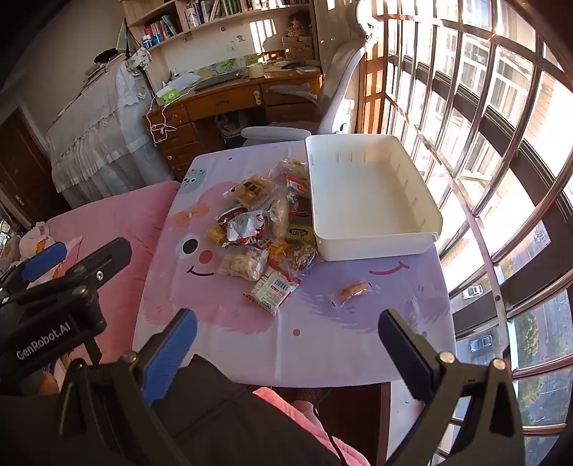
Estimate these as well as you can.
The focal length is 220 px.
Input: If I'm looking through this camera, how far away is the flat white packet near (272, 288)? In millimeters, please. Use a full sentence.
Output: As far as I can tell, the flat white packet near (272, 288) is 384 mm from the camera.
Input: If I'm looking through this camera, how far away is the spot at pixel (337, 69)? In millimeters, please. Use a full sentence.
Output: As far as I can tell, the spot at pixel (337, 69) is 683 mm from the camera.
Input: If I'm looking through this camera, how far away is the spot at pixel (242, 212)? In millimeters, please. Use a full sentence.
Output: As far as I can tell, the spot at pixel (242, 212) is 485 mm from the camera.
